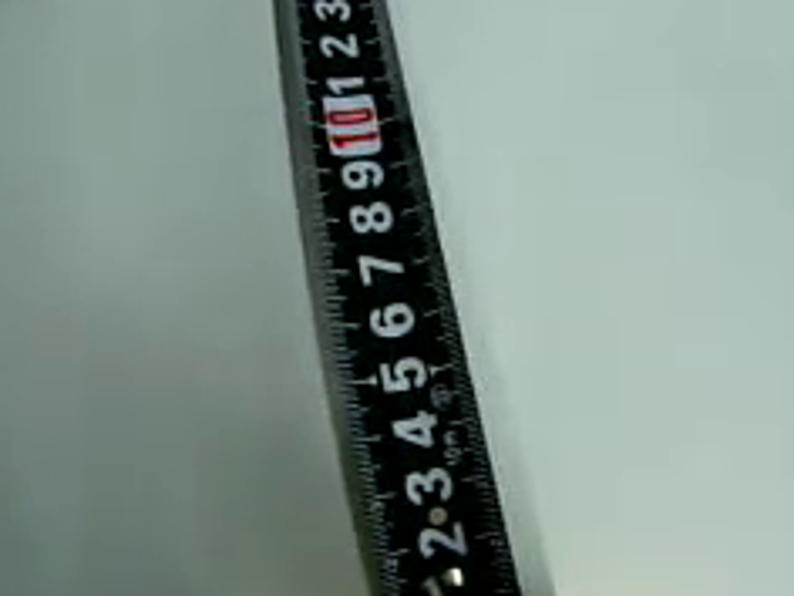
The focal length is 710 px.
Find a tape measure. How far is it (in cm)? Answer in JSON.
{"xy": [398, 361], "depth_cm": 11.8}
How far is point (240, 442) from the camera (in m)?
0.134
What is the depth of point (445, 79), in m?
0.155
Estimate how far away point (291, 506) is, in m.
0.131
